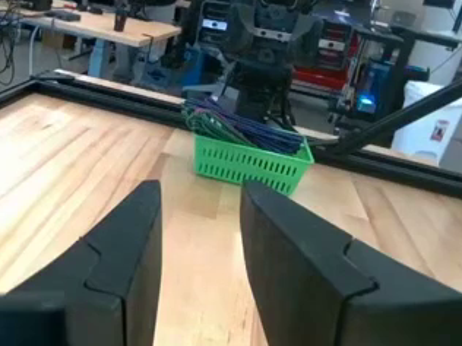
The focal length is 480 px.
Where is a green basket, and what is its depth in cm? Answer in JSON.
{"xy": [231, 162], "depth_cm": 59.4}
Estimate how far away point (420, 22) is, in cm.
378.3
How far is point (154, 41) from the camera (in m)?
2.076
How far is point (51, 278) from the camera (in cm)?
6.3
